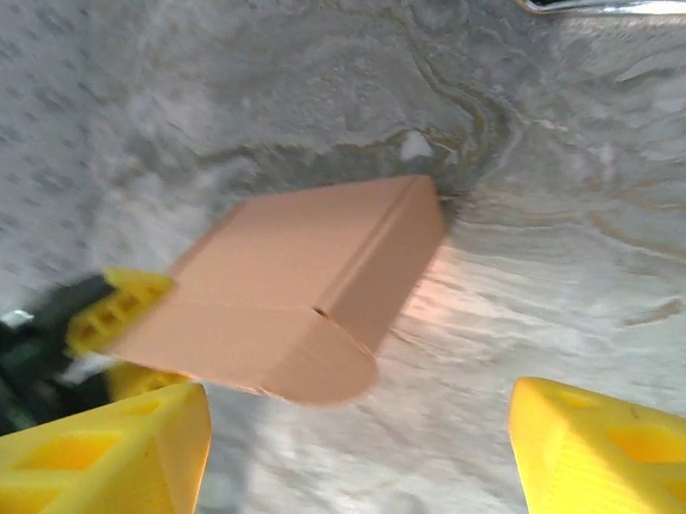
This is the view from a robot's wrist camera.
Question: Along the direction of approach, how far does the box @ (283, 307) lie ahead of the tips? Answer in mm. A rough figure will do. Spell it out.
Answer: Ninety-three millimetres.

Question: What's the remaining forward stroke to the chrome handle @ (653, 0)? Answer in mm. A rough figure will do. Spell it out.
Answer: One hundred forty-two millimetres.

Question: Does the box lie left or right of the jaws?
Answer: Left.

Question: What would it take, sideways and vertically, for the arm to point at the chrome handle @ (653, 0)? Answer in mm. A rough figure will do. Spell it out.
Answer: Right: one hundred twenty-two millimetres, up: seventy-five millimetres.

